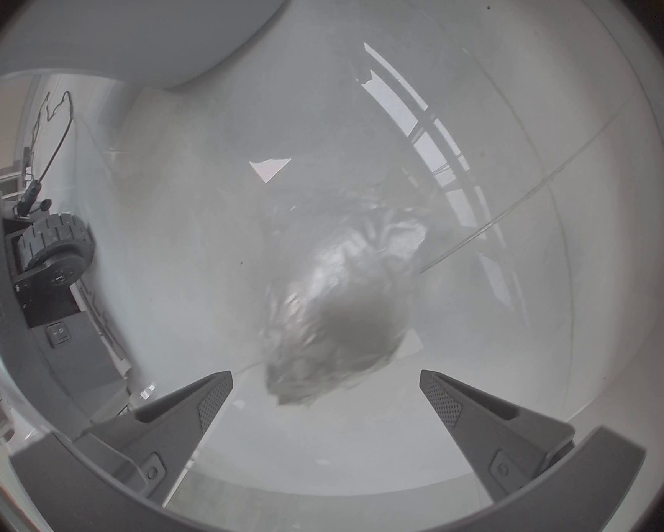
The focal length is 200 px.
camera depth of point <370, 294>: 14.7 cm.
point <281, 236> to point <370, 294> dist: 8.0 cm.
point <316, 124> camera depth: 11.9 cm.
